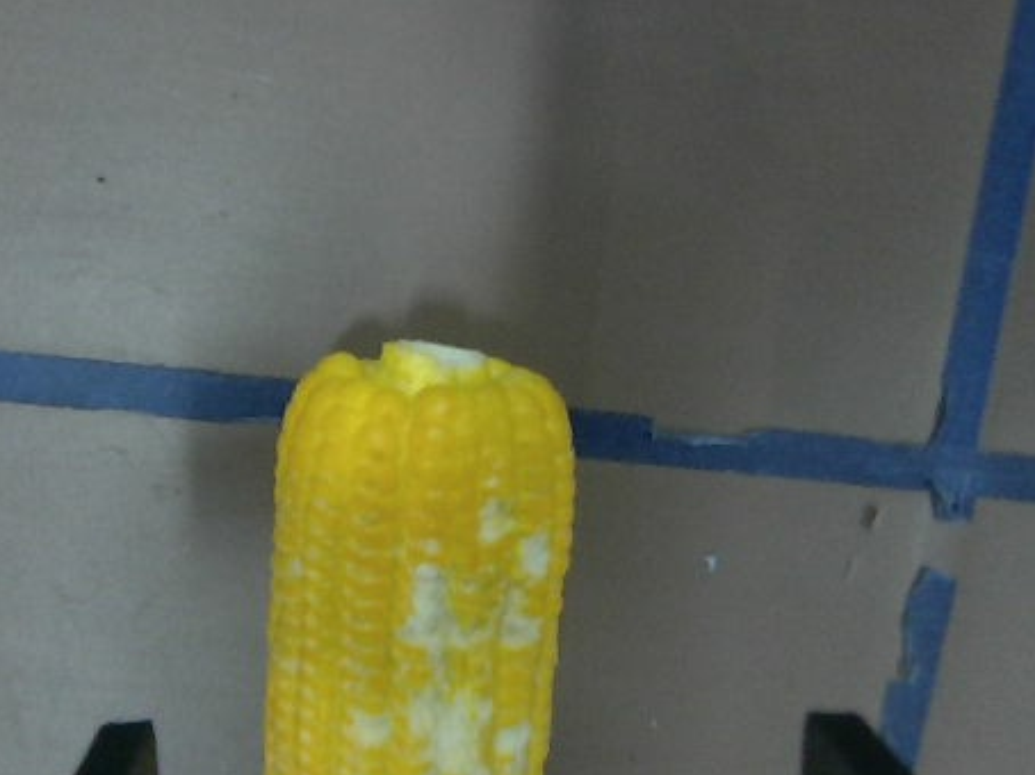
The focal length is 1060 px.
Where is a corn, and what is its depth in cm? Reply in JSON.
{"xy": [425, 468], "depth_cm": 16.1}
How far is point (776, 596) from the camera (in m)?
0.217
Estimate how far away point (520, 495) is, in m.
0.166
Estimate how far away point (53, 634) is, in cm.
21.2
